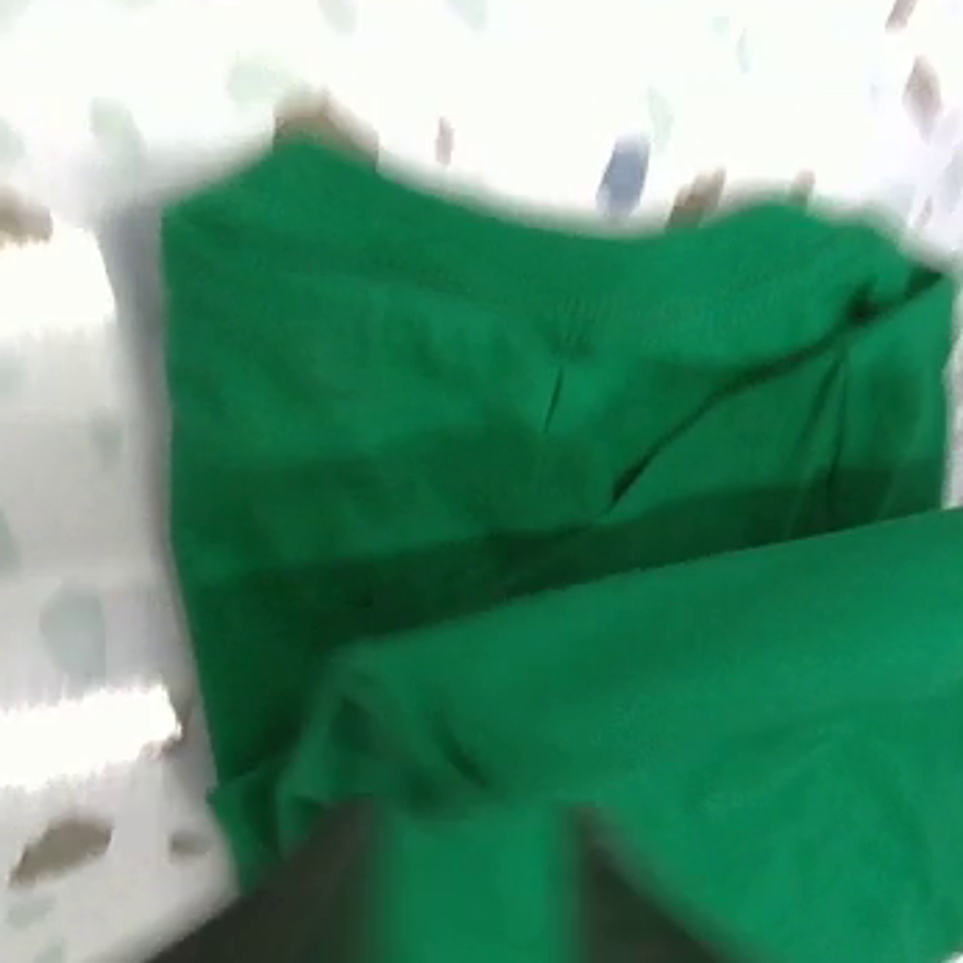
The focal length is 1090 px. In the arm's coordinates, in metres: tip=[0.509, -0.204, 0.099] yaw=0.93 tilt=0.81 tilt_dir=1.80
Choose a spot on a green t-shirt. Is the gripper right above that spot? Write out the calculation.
Green t-shirt: at (538, 463)
Spot straight below the gripper: (354, 745)
Error right in the picture: about 0.058 m
Error up in the picture: about 0.039 m
Picture right, in the arm's axes = (cos(yaw), sin(yaw)) = (cos(0.93), sin(0.93)) = (0.598, 0.802)
Picture up, in the arm's axes = (-sin(yaw), cos(yaw)) = (-0.802, 0.598)
Move = error right * picture right + error up * picture up = 0.058 * (0.598, 0.802) + 0.039 * (-0.802, 0.598) = (0.003, 0.070) m
Goal = tip + move = (0.509, -0.204) + (0.003, 0.070) = (0.512, -0.134) m
Length of the move = sqrt(0.003^2 + 0.070^2) = 0.070 m
Lined up (within 0.02 m)? 0.070 >= 0.02, so no
